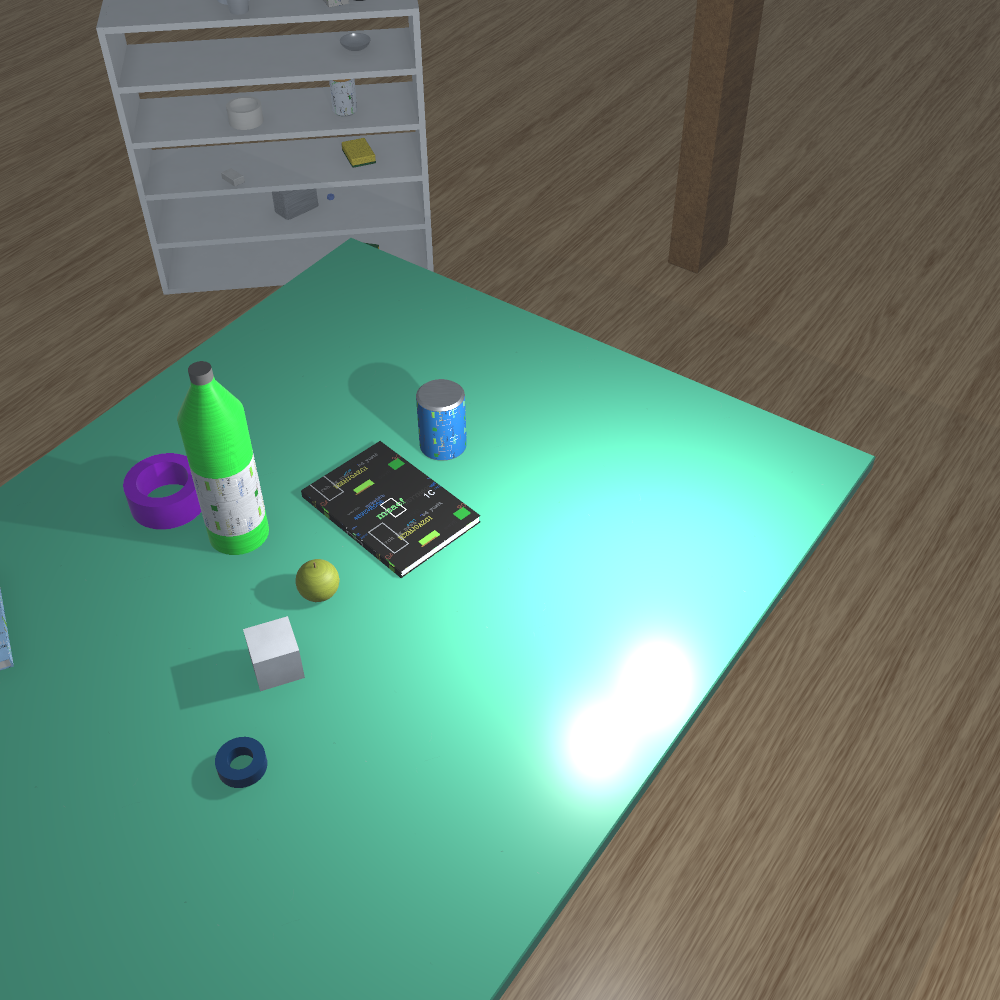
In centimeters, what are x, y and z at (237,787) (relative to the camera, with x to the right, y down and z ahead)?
(-32.1, 35.1, 145.9)

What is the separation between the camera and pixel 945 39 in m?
4.594

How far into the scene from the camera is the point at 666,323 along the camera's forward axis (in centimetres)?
335.9

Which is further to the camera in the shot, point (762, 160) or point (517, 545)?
point (762, 160)

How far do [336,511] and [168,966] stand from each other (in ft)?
2.250

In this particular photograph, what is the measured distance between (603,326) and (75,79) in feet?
7.843

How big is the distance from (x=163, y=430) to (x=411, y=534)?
478 millimetres

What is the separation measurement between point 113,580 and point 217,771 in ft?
1.248

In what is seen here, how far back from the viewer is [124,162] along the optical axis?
3993 millimetres

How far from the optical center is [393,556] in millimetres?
1704

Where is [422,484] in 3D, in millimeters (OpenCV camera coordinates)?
(-117, -23, 1805)

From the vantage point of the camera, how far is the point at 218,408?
155.6 cm

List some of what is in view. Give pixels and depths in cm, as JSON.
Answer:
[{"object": "book", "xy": [391, 508], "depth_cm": 177.1}, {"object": "cube", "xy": [274, 653], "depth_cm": 152.8}]

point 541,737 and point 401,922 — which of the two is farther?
point 541,737

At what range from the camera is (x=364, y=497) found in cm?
178.7

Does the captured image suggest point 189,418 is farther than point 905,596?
No

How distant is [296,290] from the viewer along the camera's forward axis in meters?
2.179

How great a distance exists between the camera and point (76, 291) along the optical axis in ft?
11.431
